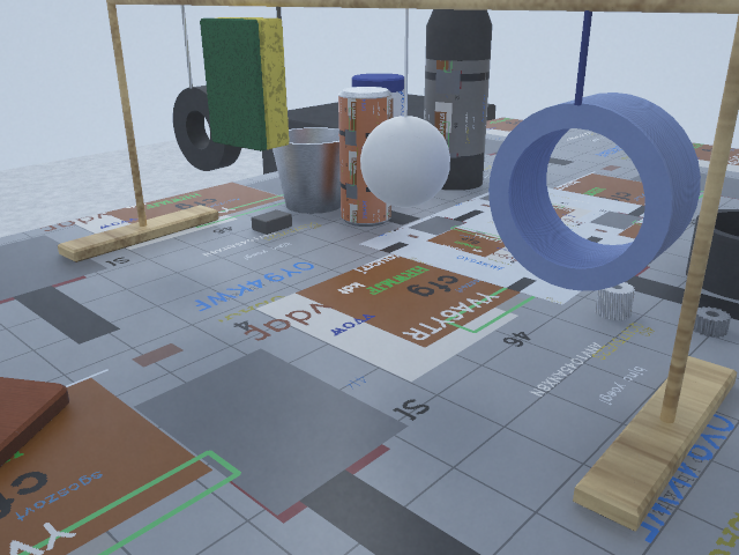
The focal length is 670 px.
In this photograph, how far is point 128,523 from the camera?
0.31 metres

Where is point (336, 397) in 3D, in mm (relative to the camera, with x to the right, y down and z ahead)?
(-20, 72, 403)

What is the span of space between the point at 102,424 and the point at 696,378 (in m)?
0.34

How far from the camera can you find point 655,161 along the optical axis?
32.5 cm

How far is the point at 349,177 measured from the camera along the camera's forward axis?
67.5 centimetres

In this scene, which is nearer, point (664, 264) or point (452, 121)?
point (664, 264)

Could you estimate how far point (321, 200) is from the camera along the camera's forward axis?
728 mm

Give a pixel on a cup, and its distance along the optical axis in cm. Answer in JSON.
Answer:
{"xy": [311, 170], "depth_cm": 70.7}

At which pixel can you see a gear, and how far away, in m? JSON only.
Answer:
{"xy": [616, 302], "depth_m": 0.489}

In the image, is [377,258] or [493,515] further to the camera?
[377,258]

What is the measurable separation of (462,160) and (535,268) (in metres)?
0.44

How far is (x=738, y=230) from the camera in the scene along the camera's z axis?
58.2 cm

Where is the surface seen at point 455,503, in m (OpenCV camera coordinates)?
(0.041, 0.107, 0.319)

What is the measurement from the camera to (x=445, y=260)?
605mm

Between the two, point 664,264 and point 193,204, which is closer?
point 664,264

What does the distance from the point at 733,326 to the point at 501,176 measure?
23.3 centimetres

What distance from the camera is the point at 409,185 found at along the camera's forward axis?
0.40 meters

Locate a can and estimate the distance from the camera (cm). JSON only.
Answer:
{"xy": [353, 134], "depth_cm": 65.5}

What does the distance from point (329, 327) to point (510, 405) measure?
0.491 ft

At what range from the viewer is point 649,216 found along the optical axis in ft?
1.10
